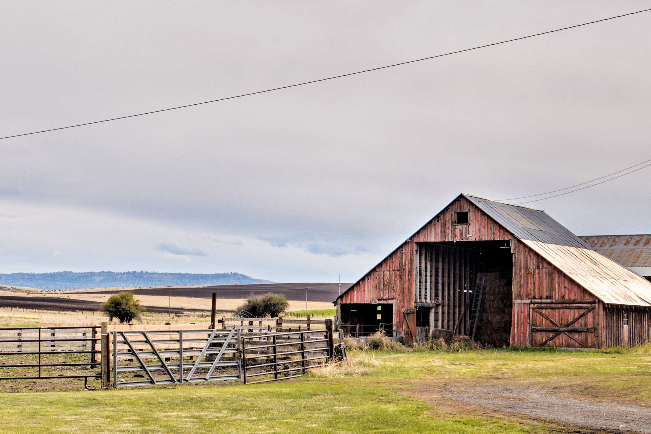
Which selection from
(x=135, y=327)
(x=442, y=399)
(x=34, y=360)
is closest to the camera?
(x=442, y=399)

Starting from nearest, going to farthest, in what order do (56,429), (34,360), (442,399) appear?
(56,429) → (442,399) → (34,360)

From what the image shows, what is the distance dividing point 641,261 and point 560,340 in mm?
18850

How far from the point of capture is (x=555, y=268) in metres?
41.2

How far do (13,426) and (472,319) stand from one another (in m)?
36.4

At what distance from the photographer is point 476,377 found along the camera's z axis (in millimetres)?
26820

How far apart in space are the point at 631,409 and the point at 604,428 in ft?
11.3

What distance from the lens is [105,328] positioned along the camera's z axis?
23.8 meters

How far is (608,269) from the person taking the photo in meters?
49.0

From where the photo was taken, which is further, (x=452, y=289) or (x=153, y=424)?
(x=452, y=289)

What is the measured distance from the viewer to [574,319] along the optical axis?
131 ft

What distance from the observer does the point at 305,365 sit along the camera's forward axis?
2806cm

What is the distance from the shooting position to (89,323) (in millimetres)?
73984

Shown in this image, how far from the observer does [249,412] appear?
671 inches

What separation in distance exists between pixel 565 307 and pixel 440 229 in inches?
325

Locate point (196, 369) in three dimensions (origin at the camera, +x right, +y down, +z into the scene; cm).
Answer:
(-400, 479, 2589)

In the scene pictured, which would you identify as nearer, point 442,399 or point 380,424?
point 380,424

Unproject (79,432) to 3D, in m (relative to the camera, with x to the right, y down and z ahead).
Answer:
(-4.12, 3.64, 14.01)

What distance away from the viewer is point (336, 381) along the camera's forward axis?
82.2 feet

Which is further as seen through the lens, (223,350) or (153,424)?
(223,350)

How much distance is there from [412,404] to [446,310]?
28.7 meters

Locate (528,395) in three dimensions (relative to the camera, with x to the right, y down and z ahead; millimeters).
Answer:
(5295, 4663, 20928)

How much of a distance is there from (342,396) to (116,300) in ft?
177
